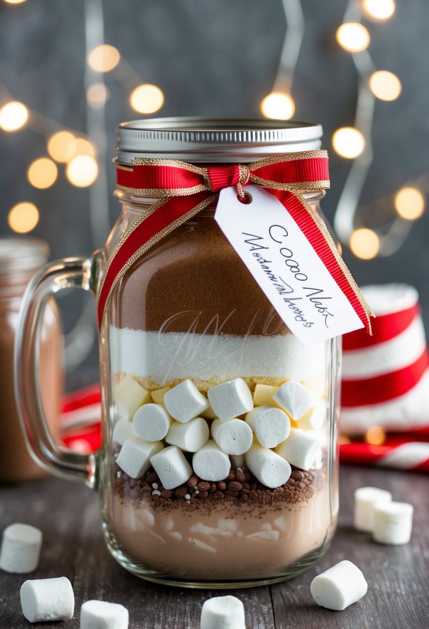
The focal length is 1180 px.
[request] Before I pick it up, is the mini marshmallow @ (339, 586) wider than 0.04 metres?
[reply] No.
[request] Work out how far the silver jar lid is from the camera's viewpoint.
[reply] About 0.387 metres.
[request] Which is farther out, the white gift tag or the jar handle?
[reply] The jar handle.
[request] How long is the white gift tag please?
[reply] About 0.061 metres.
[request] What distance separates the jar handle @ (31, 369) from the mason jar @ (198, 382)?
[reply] About 0.089 metres.
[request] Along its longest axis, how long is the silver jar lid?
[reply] About 0.067 metres.
